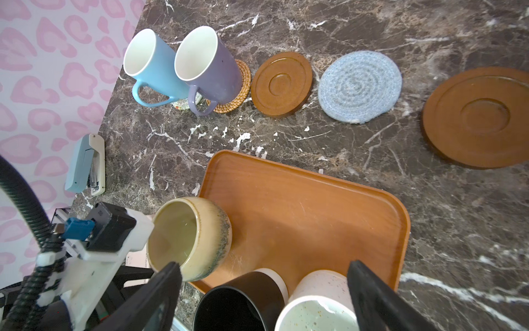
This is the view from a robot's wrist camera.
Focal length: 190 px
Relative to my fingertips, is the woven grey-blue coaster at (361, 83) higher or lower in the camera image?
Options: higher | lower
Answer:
higher
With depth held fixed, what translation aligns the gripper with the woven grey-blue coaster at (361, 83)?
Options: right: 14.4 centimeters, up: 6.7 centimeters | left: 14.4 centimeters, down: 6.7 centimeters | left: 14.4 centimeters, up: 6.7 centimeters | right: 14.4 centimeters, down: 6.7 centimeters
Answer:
right: 14.4 centimeters, up: 6.7 centimeters
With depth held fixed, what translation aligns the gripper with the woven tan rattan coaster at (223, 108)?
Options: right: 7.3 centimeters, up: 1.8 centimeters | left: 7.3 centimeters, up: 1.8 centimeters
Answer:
left: 7.3 centimeters, up: 1.8 centimeters
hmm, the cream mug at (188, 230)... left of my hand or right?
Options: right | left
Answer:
left
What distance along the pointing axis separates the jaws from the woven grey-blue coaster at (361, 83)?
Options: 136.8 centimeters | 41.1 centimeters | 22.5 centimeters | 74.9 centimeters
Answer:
22.5 centimeters
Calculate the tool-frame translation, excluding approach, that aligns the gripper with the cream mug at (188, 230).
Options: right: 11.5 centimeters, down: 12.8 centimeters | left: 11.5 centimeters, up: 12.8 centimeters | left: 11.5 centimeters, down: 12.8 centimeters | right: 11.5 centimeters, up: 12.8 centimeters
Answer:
left: 11.5 centimeters, down: 12.8 centimeters
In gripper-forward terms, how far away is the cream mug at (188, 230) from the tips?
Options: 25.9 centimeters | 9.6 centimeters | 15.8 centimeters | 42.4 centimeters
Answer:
15.8 centimeters
